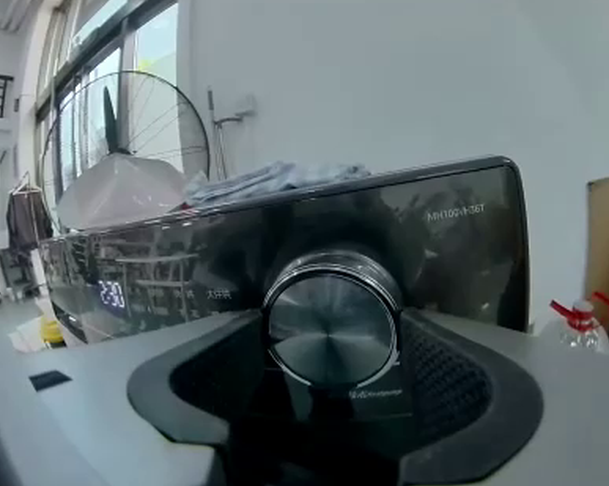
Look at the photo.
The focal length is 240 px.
Query: the depth at point (271,197)?
Result: ~119 mm
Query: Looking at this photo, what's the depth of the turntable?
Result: turntable not visible
Query: Does this frame include the dial? (Y/N)
Result: Y
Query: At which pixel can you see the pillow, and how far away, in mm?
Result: no pillow in this image
